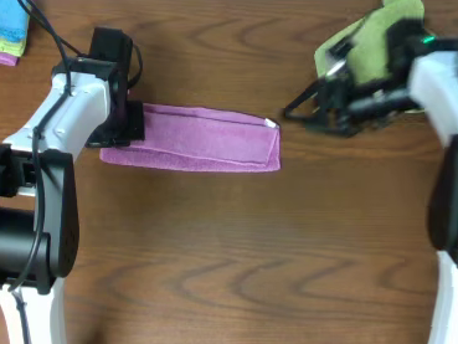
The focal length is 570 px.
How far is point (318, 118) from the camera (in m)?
0.80
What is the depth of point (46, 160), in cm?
52.7
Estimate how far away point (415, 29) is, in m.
0.80
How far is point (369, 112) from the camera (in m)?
0.82
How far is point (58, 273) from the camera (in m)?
0.54
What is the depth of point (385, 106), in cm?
80.6
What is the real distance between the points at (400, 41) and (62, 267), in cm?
55.9
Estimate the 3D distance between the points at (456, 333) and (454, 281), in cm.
6.8
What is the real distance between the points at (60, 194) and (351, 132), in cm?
50.3
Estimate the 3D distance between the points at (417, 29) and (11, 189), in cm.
58.4
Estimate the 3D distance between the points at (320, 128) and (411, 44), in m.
0.23
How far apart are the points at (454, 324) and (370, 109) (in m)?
0.33
